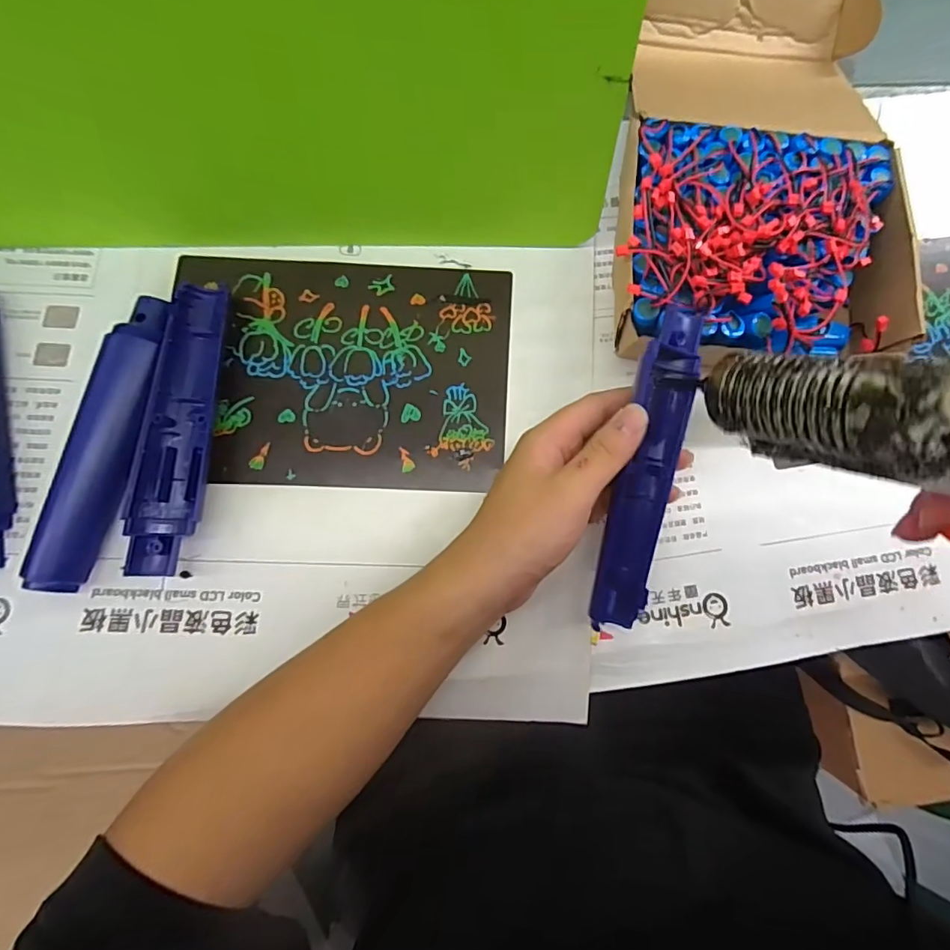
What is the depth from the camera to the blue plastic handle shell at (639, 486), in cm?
27.5
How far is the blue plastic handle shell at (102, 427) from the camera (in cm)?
29.5
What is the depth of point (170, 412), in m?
0.29
